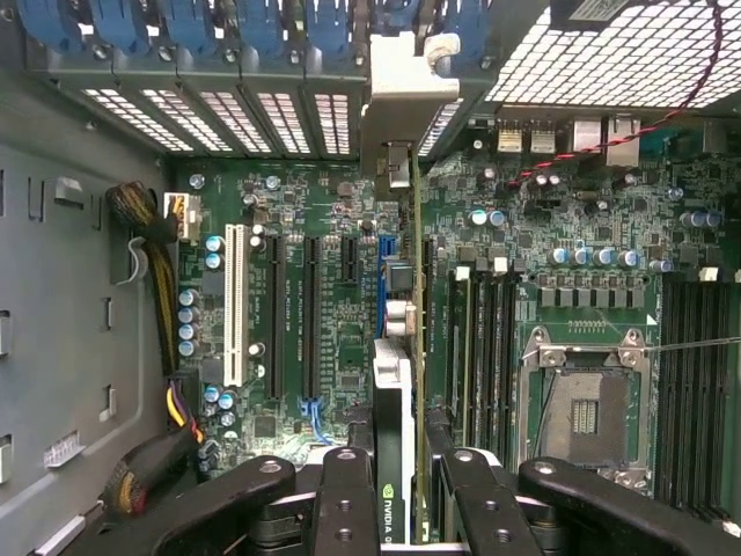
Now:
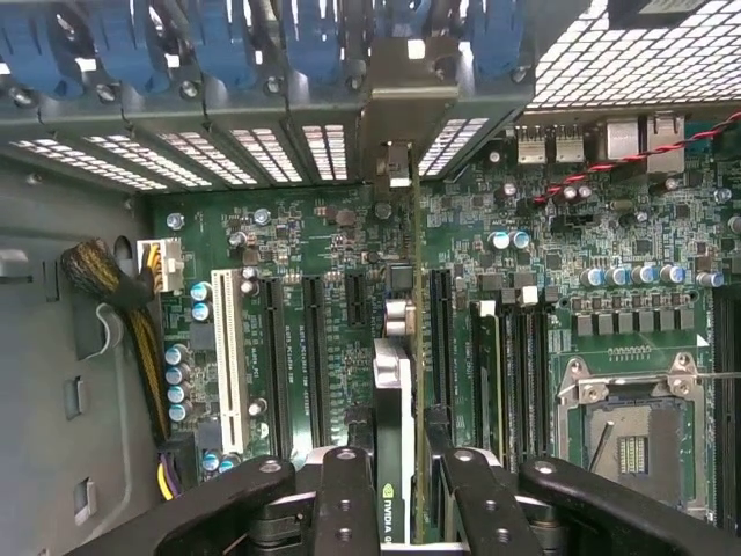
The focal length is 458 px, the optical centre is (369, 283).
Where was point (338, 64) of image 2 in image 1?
[346, 45]
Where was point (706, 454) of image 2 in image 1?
[649, 421]
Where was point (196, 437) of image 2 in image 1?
[200, 372]
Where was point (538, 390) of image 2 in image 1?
[504, 353]
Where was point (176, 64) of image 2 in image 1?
[221, 36]
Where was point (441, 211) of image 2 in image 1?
[429, 189]
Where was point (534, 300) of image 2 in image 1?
[504, 269]
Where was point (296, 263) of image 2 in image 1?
[300, 225]
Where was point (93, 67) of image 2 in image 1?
[156, 34]
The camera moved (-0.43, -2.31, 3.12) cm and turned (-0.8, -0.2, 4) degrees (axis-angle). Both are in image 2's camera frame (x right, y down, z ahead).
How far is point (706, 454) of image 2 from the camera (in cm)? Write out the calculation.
Match in image 1: (649, 421)
Lens distortion: small
With the camera's turn undone = (649, 421) rotated by (0.8, 0.2, -4) degrees = (659, 394)
Shift in y = 394 - 454 = -60 px
Pixels from centre = 394 - 283 = 111 px
Depth = (focal length × move down - pixels from centre × move ahead) / shift = (458 × (-2.31) - 111 × 3.12) / (-60) = (-1057.98 - 346.32) / (-60) = -1404.3 / (-60) = 23.4 cm
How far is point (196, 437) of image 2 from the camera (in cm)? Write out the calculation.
Match in image 1: (200, 372)
Lens distortion: small
With the camera's turn undone = (200, 372) rotated by (0.8, 0.2, -4) degrees = (209, 377)
Shift in y = 377 - 437 = -60 px
Pixels from centre = 377 - 283 = 94 px
Depth = (focal length × move down - pixels from centre × move ahead) / shift = (458 × (-2.31) - 94 × 3.12) / (-60) = (-1057.98 - 293.28) / (-60) = -1351.26 / (-60) = 22.5 cm
